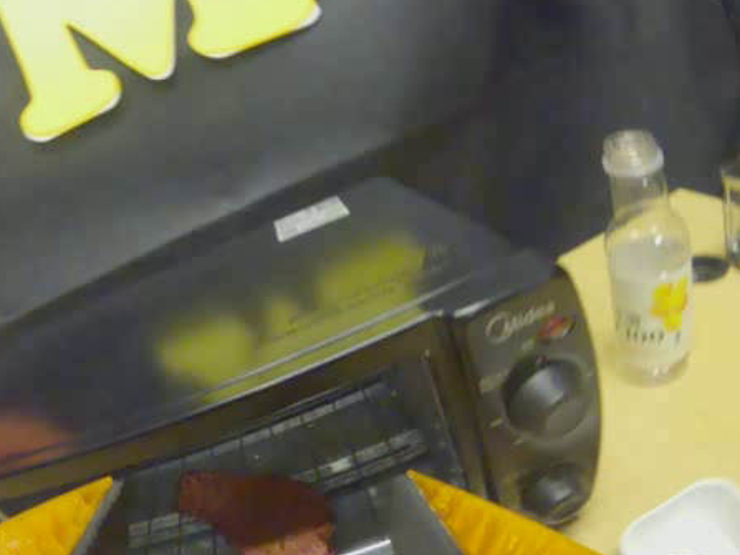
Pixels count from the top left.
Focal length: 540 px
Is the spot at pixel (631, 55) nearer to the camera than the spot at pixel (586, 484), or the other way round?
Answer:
the spot at pixel (586, 484)
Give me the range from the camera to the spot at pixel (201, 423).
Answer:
17.8 cm
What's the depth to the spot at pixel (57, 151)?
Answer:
46.2 cm
